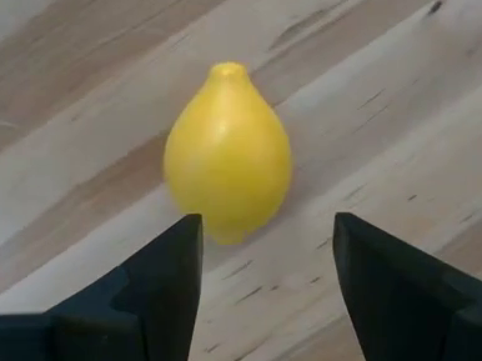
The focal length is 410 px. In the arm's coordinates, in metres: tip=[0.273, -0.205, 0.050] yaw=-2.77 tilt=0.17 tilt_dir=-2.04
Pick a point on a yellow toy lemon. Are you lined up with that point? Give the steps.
Yellow toy lemon: at (229, 149)
Where the gripper would land: (250, 192)
Gap right in the picture ≈ -0.008 m
Gap up in the picture ≈ 0.015 m
Picture right, in the arm's axes = (cos(yaw), sin(yaw)) = (cos(-2.77), sin(-2.77)) = (-0.932, -0.363)
Picture up, in the arm's axes = (-sin(yaw), cos(yaw)) = (0.363, -0.932)
Move = gap right × picture right + gap up × picture up = -0.008 × (-0.932, -0.363) + 0.015 × (0.363, -0.932) = (0.013, -0.011) m
Target = tip + move = (0.273, -0.205) + (0.013, -0.011) = (0.286, -0.216) m
Length of the move = √(0.013² + (-0.011)²) = 0.017 m
Lined up (within 0.02 m)? 0.017 < 0.02, so yes
